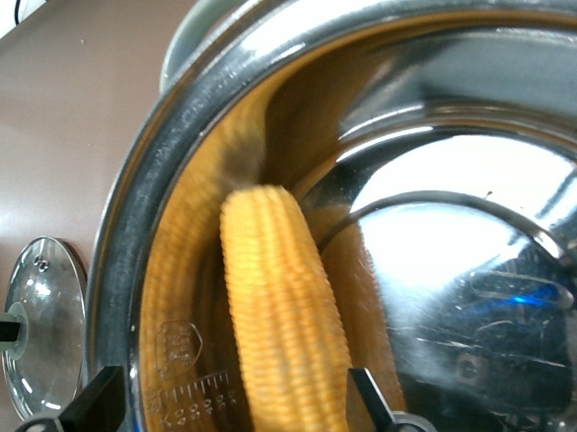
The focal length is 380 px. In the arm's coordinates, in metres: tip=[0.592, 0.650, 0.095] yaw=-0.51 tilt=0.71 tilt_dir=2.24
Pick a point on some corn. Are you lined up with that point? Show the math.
Corn: pixel (295, 360)
Going straight down, the gripper lands at: (249, 374)
Gap right in the image ≈ 0.021 m
Gap up in the image ≈ 0.007 m
Image right, in the arm's axes = (cos(yaw), sin(yaw)) = (cos(-0.51), sin(-0.51)) = (0.873, -0.488)
Image up, in the arm's axes = (-sin(yaw), cos(yaw)) = (0.488, 0.873)
Move = gap right × image right + gap up × image up = 0.021 × (0.873, -0.488) + 0.007 × (0.488, 0.873) = (0.022, -0.004) m
Target = tip + move = (0.592, 0.650) + (0.022, -0.004) = (0.614, 0.646) m
Distance to move = √(0.022² + (-0.004)²) = 0.022 m
Lined up (within 0.02 m)? 0.022 ≥ 0.02, so no
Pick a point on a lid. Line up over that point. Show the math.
Lid: pixel (47, 283)
Going straight down, the gripper lands at: (249, 374)
Gap right in the image ≈ -0.394 m
Gap up in the image ≈ 0.049 m
Image right, in the arm's axes = (cos(yaw), sin(yaw)) = (cos(-0.51), sin(-0.51)) = (0.873, -0.488)
Image up, in the arm's axes = (-sin(yaw), cos(yaw)) = (0.488, 0.873)
Move = gap right × image right + gap up × image up = -0.394 × (0.873, -0.488) + 0.049 × (0.488, 0.873) = (-0.320, 0.235) m
Target = tip + move = (0.592, 0.650) + (-0.320, 0.235) = (0.272, 0.885) m
Distance to move = √((-0.320)² + 0.235²) = 0.397 m
Lined up already (within 0.02 m)? 0.397 ≥ 0.02, so no
